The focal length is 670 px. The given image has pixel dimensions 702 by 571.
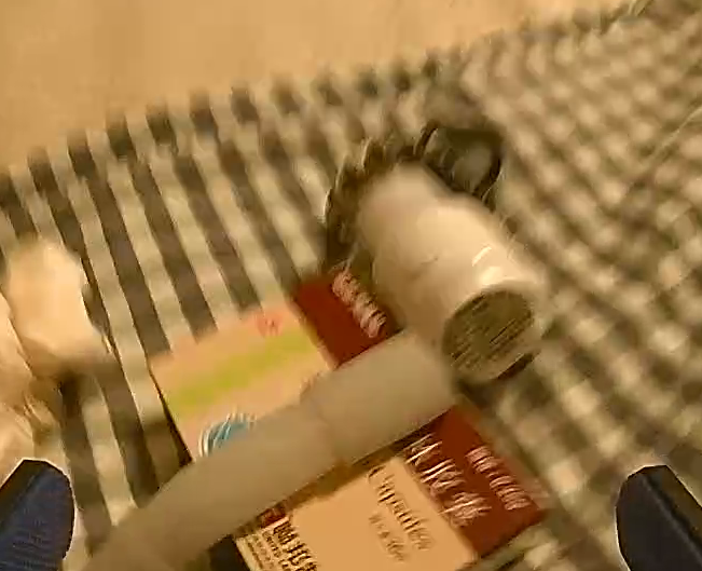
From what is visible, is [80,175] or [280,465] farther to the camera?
[80,175]

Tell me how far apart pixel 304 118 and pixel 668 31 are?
195 millimetres

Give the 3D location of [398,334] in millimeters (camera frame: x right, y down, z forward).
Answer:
(13, 13, 178)

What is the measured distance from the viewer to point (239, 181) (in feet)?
0.852

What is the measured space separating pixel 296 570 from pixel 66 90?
0.796 feet

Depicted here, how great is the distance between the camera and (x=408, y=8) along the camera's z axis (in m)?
0.331

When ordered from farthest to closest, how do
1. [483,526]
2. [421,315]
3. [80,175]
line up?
[80,175]
[421,315]
[483,526]

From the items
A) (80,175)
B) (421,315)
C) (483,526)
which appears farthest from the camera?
(80,175)

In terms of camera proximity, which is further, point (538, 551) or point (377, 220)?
point (377, 220)

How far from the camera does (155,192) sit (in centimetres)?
25.2

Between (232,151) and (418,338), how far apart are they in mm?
127

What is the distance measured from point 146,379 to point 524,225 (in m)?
0.153

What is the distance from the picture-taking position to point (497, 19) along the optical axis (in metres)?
0.333

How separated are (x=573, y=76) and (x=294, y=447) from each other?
0.228 meters

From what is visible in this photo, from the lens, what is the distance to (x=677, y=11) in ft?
0.974

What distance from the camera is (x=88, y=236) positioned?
24.4 cm

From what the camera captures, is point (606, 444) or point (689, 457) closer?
point (689, 457)

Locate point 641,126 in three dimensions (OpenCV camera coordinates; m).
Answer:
(0.131, -0.071, 0.274)

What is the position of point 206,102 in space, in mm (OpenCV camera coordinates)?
(-61, -77, 268)

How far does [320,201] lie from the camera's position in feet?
0.849

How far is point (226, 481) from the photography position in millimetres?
150

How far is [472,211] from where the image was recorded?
0.202 metres

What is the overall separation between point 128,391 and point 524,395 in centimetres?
12.9
